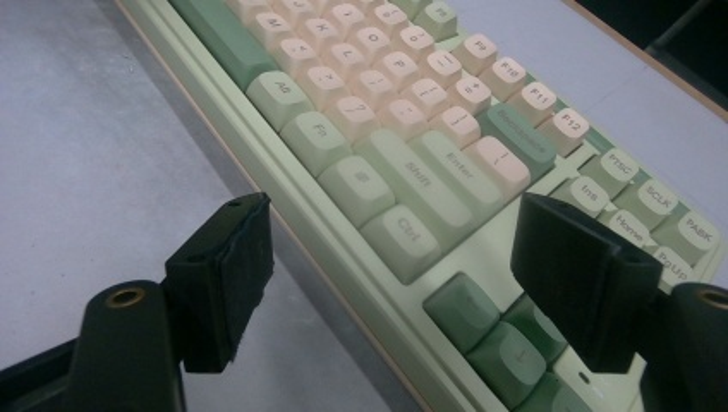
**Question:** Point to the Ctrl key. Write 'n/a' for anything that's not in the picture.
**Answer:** (409,232)

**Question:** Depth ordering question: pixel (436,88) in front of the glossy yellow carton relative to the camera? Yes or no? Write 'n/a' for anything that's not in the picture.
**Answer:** n/a

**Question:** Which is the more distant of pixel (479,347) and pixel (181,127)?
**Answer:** pixel (181,127)

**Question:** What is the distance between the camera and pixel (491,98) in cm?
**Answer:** 17.6 centimeters

